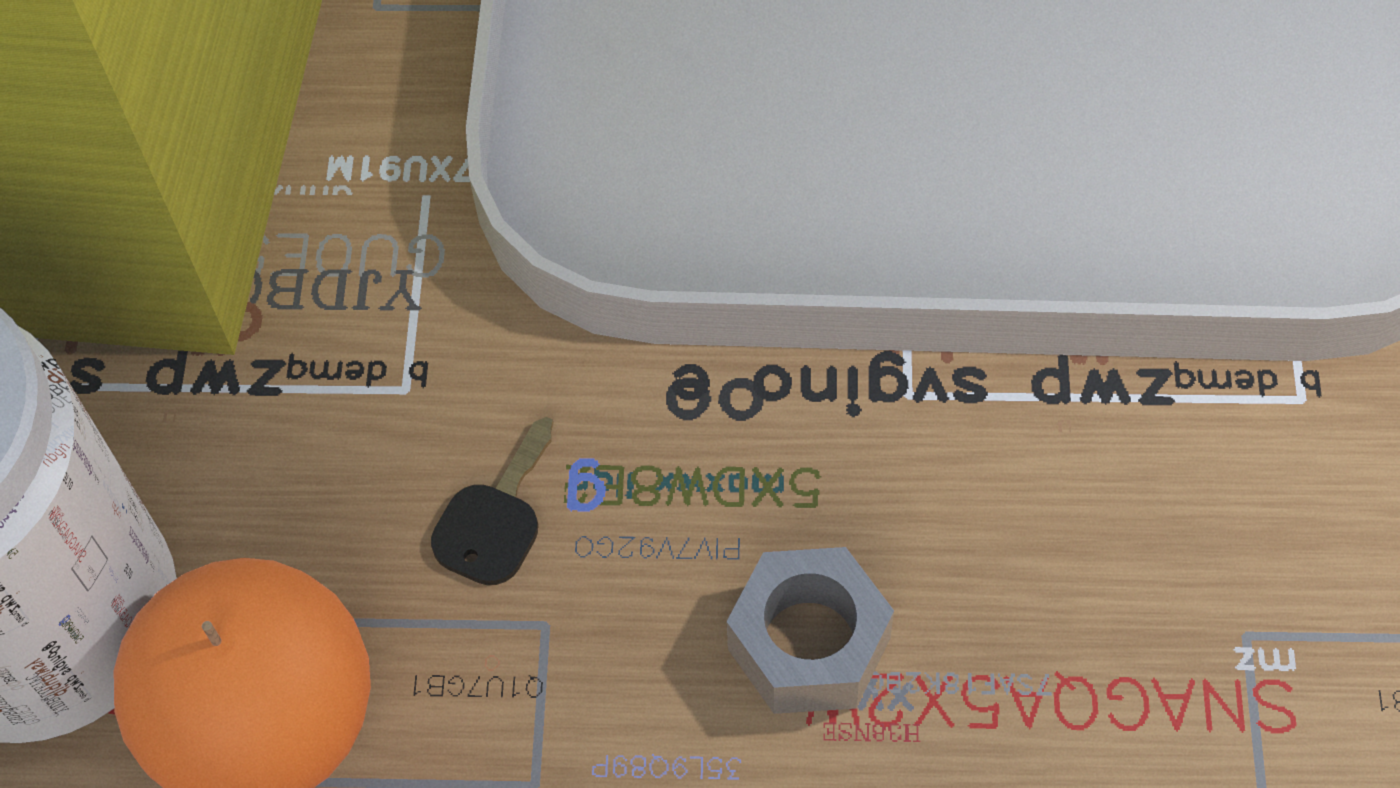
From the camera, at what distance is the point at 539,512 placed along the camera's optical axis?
1.952 ft

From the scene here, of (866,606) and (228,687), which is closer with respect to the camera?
(228,687)

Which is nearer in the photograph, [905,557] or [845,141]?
[905,557]

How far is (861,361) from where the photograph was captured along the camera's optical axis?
615 mm

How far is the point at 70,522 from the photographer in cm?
49.7

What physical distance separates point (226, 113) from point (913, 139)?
0.207 m

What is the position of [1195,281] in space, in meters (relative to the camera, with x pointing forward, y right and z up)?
(0.621, 0.146, 0.033)

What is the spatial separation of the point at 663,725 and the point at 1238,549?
0.167 m

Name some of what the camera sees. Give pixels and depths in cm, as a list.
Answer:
- nut (824, 587): 56.8 cm

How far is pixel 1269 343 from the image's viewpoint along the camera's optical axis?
1.979 feet

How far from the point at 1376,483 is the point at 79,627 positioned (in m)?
0.353

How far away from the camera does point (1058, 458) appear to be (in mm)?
598

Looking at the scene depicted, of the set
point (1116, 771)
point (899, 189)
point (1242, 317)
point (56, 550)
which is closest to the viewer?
point (56, 550)

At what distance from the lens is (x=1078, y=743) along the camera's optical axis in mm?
558

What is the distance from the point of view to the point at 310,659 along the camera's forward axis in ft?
1.705

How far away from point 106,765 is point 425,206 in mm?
192

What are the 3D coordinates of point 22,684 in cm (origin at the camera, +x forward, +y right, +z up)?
(52.9, -17.0, -7.3)

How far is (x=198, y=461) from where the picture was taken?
1.988 feet
